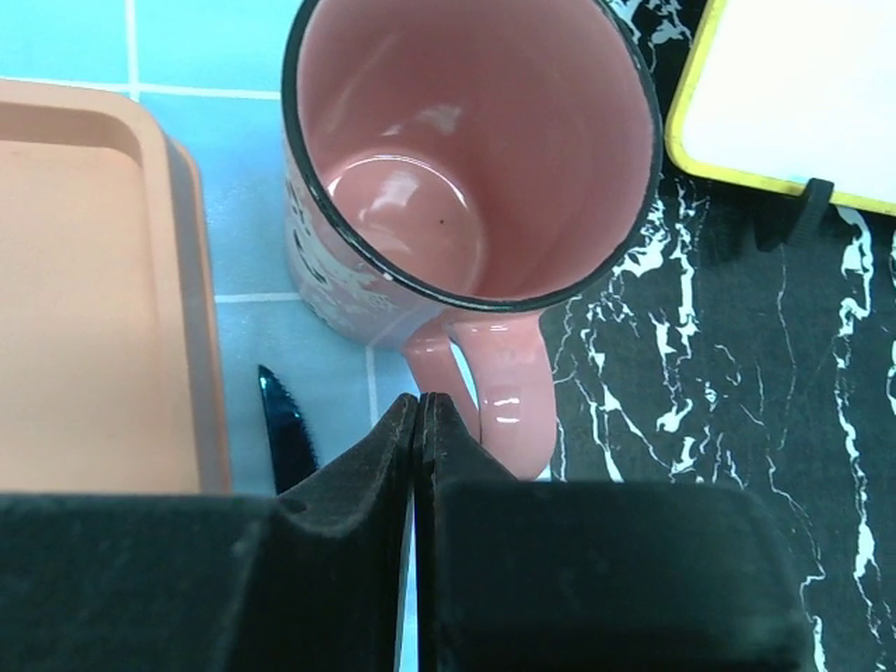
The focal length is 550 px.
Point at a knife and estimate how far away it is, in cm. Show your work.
Location: (294, 455)
Endpoints: (268, 430), (305, 424)
Size in pixels = √((305 − 268)² + (430 − 424)²) = 37 px
Real size ≈ 1.4 cm
Distance = focal length × real size ÷ size in pixels = 550 × 1.4 ÷ 37 = 20.8 cm
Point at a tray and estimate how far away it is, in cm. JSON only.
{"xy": [114, 398], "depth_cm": 18.0}
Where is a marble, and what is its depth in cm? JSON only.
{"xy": [720, 360], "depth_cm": 27.2}
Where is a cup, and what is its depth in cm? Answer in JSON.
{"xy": [473, 153], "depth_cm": 19.8}
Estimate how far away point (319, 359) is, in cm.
21.6
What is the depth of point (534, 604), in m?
0.030
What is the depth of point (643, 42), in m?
0.275
